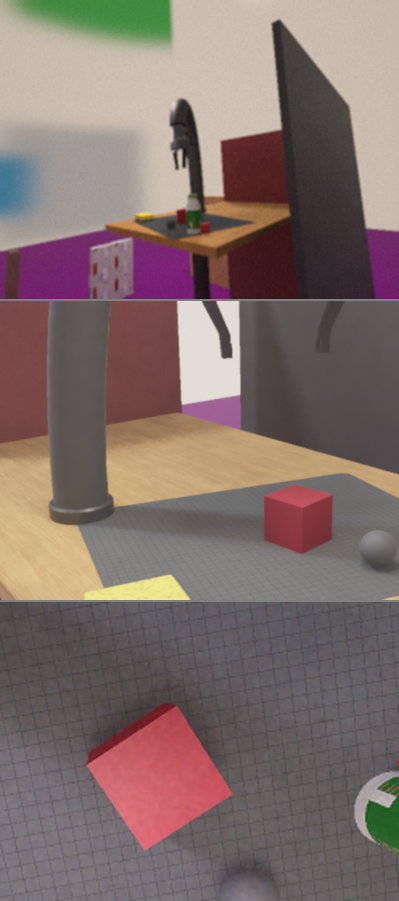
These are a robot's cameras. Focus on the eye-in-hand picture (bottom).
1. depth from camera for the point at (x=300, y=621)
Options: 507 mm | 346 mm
346 mm
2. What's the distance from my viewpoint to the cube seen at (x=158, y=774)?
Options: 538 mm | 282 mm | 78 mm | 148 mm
282 mm
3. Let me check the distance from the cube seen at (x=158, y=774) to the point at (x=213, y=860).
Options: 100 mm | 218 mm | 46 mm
100 mm
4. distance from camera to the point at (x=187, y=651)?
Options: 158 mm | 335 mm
335 mm
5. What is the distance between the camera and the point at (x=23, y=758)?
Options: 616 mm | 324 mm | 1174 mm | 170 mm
324 mm
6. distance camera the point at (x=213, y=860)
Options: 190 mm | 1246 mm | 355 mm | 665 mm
355 mm
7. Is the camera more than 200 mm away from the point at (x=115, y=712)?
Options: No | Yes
Yes
